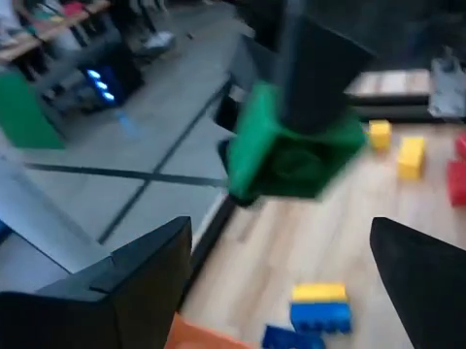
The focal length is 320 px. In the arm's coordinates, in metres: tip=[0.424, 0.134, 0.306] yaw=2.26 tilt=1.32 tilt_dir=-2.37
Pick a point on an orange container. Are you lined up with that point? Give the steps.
Orange container: pixel (195, 334)
Going straight down, the gripper lands at: (284, 232)
Error right in the image ≈ -0.157 m
Error up in the image ≈ 0.108 m (measured in the arm's xy plane; from this camera angle, the point appears below the landing spot)
Image right, in the arm's axes = (cos(yaw), sin(yaw)) = (cos(2.26), sin(2.26)) = (-0.636, 0.772)
Image up, in the arm's axes = (-sin(yaw), cos(yaw)) = (-0.772, -0.636)
Move = error right × image right + error up × image up = -0.157 × (-0.636, 0.772) + 0.108 × (-0.772, -0.636) = (0.016, -0.190) m
Goal = tip + move = (0.424, 0.134) + (0.016, -0.190) = (0.440, -0.056) m
Distance to move = √(0.016² + (-0.190)²) = 0.191 m
Lined up (within 0.02 m)? 0.191 ≥ 0.02, so no
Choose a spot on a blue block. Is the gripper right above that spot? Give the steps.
Blue block: pixel (316, 318)
Going straight down, the gripper lands at: (284, 232)
Error right in the image ≈ -0.020 m (measured in the arm's xy plane; from this camera angle, the point appears right of the landing spot)
Error up in the image ≈ 0.109 m (measured in the arm's xy plane; from this camera angle, the point appears below the landing spot)
Image right, in the arm's axes = (cos(yaw), sin(yaw)) = (cos(2.26), sin(2.26)) = (-0.636, 0.772)
Image up, in the arm's axes = (-sin(yaw), cos(yaw)) = (-0.772, -0.636)
Move = error right × image right + error up × image up = -0.020 × (-0.636, 0.772) + 0.109 × (-0.772, -0.636) = (-0.071, -0.085) m
Goal = tip + move = (0.424, 0.134) + (-0.071, -0.085) = (0.353, 0.049) m
Distance to move = √((-0.071)² + (-0.085)²) = 0.111 m
Lined up (within 0.02 m)? 0.111 ≥ 0.02, so no
